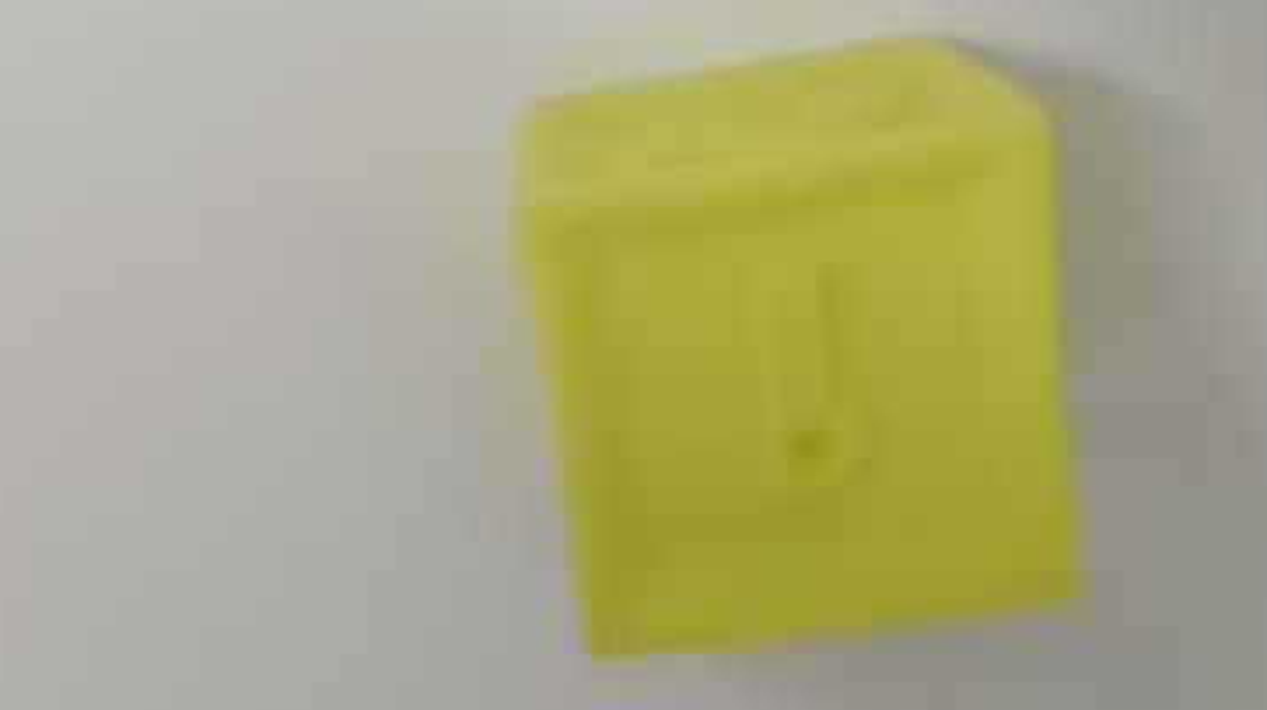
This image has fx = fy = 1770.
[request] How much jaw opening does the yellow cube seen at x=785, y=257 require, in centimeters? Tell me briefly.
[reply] To grasp the yellow cube seen at x=785, y=257, the gripper must open about 5.5 centimeters.
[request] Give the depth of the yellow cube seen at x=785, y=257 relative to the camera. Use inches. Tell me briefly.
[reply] The z-distance from the camera to the yellow cube seen at x=785, y=257 is 7.4 inches.
